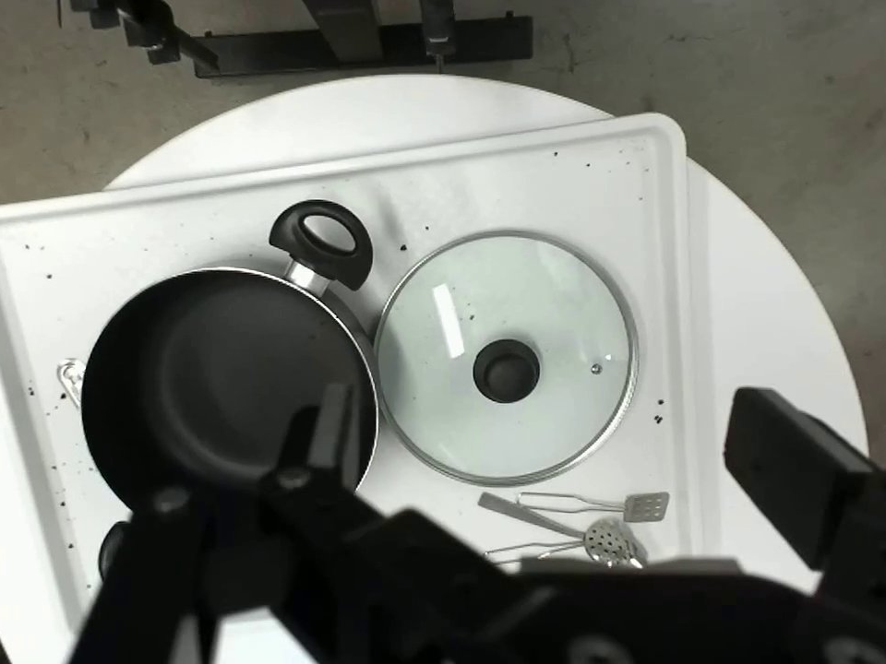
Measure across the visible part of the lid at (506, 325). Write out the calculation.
True span ≈ 24.3 cm
Opposite edges: (506, 234), (506, 484)
Span in pixels = 484 − 234 = 250 px
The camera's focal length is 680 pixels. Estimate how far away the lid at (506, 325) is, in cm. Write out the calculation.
Distance = focal length × true span / span in pixels = 680 × 24.3 / 250 = 66.1 cm
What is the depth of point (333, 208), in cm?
52.3
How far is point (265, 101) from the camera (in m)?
0.60
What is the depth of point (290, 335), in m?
0.65
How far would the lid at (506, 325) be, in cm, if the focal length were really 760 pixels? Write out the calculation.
Distance = focal length × true span / span in pixels = 760 × 24.3 / 250 = 73.9 cm
